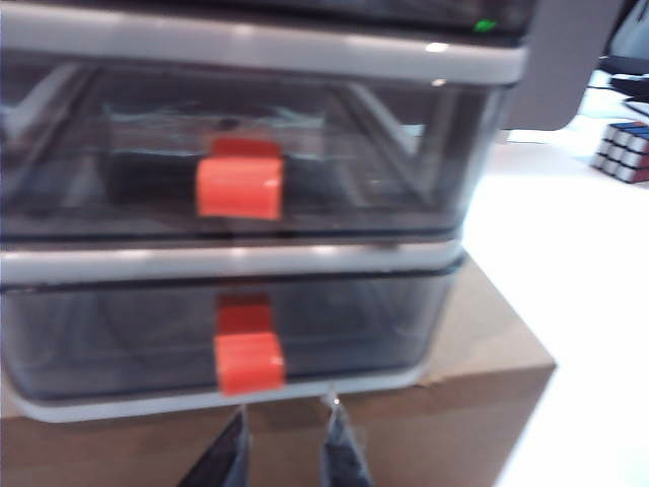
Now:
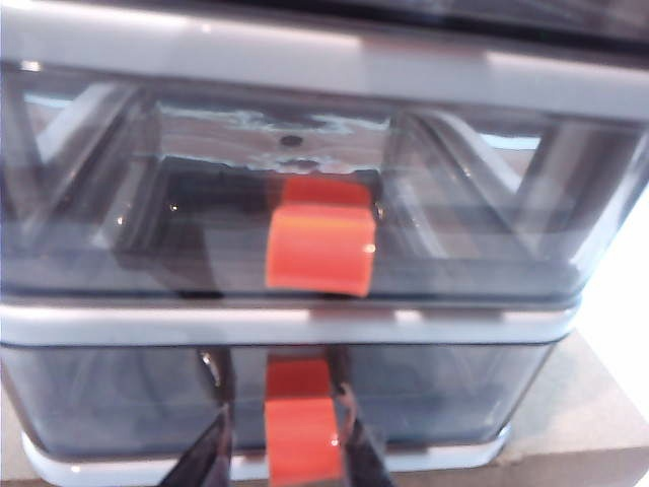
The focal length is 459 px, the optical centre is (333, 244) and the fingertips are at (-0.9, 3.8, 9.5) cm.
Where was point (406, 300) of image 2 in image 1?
[319, 237]
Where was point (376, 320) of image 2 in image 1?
[295, 253]
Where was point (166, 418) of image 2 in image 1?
[135, 360]
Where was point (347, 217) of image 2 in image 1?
[258, 161]
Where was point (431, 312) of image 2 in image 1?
[341, 246]
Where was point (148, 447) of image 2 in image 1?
[123, 387]
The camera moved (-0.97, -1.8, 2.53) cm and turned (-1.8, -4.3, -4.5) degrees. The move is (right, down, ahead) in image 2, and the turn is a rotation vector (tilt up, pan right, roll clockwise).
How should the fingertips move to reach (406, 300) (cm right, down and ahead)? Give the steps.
In image 1: (319, 237)
Lens distortion: small
Without the rotation = (319, 237) rotated by (1.8, 4.3, 4.5) degrees = (355, 223)
Shift in y = 223 − 300 = -77 px
Pixels from centre = 223 − 244 = -21 px
Depth = (focal length × move down − pixels from centre × move ahead) / shift = (459 × (-1.8) − (-21) × 2.53) / (-77) = (-826.2 − (-53.13)) / (-77) = -773.07 / (-77) = 10.0 cm
Right of the camera = (x − centre x) × depth / focal length = (406 − 333) × 10.0 / 459 = 1.6 cm
Down from the camera = (y − centre y) × depth / focal length = (300 − 244) × 10.0 / 459 = 1.2 cm
From the fingertips = (right, down, depth) − fingertips = (1.6, 1.2, 10.0) − (-0.9, 3.8, 9.5) = (2.5, -2.6, 0.5) cm
If I closed now, would that point be between the fingertips? no
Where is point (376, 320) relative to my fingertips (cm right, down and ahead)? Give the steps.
In image 1: (295, 253)
Lens distortion: small
Without the rotation = (295, 253) rotated by (1.8, 4.3, 4.5) degrees = (329, 237)
Shift in y = 237 − 320 = -83 px
Pixels from centre = 237 − 244 = -7 px
Depth = (focal length × move down − pixels from centre × move ahead) / shift = (459 × (-1.8) − (-7) × 2.53) / (-83) = (-826.2 − (-17.71)) / (-83) = -808.49 / (-83) = 9.7 cm
Right of the camera = (x − centre x) × depth / focal length = (376 − 333) × 9.7 / 459 = 0.9 cm
Down from the camera = (y − centre y) × depth / focal length = (320 − 244) × 9.7 / 459 = 1.6 cm
From the fingertips = (right, down, depth) − fingertips = (0.9, 1.6, 9.7) − (-0.9, 3.8, 9.5) = (1.8, -2.2, 0.2) cm
If I closed now, would that point be between the fingertips? no
